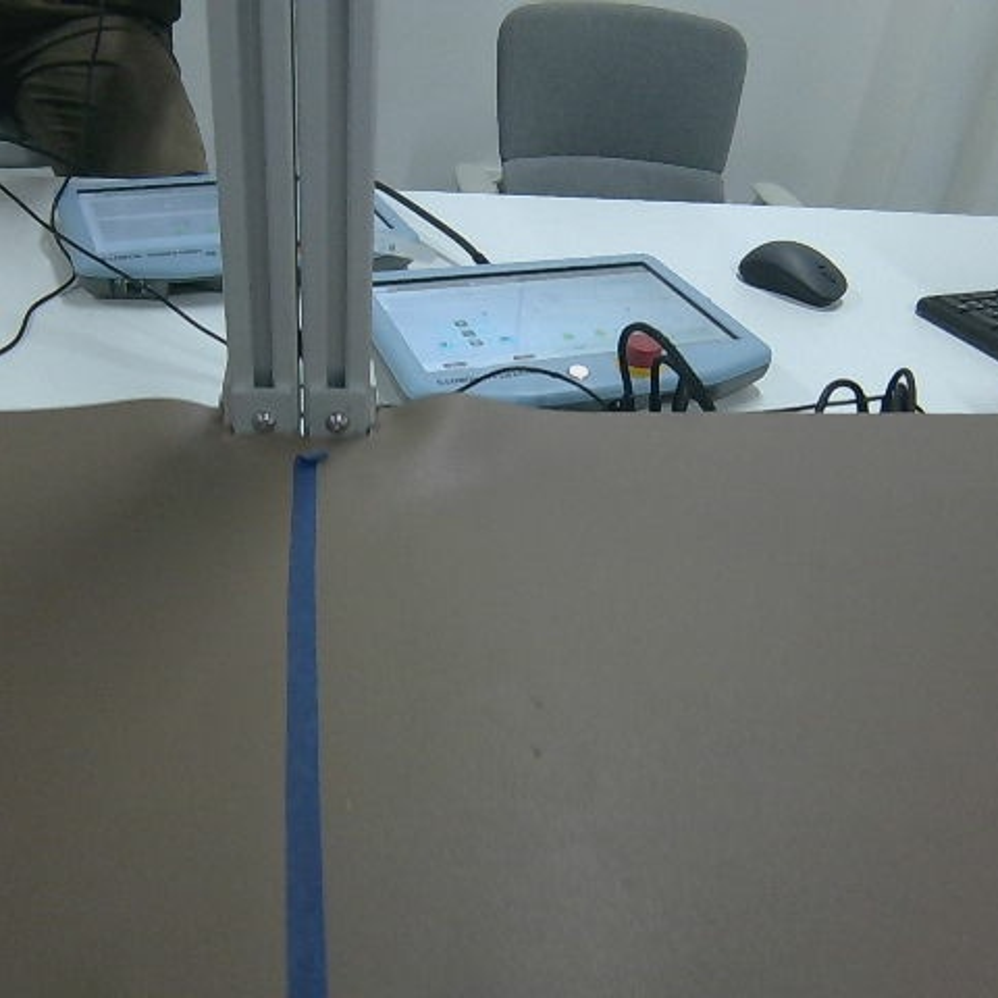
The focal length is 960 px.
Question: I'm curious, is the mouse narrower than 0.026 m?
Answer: no

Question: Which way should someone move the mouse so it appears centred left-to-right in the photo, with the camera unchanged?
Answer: left

